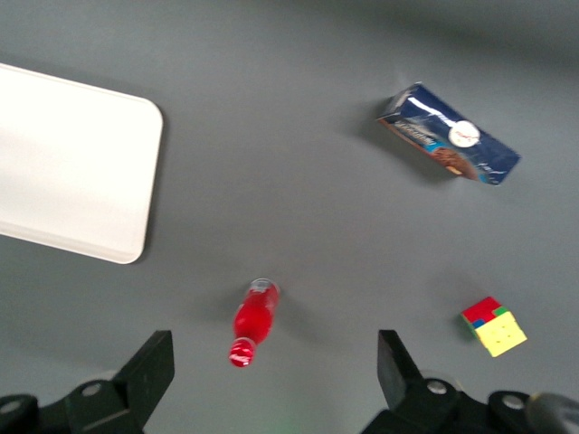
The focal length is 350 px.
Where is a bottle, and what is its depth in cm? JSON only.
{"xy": [254, 316], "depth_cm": 46.1}
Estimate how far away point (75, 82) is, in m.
0.526
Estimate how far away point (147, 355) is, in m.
0.117
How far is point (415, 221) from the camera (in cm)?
55.0
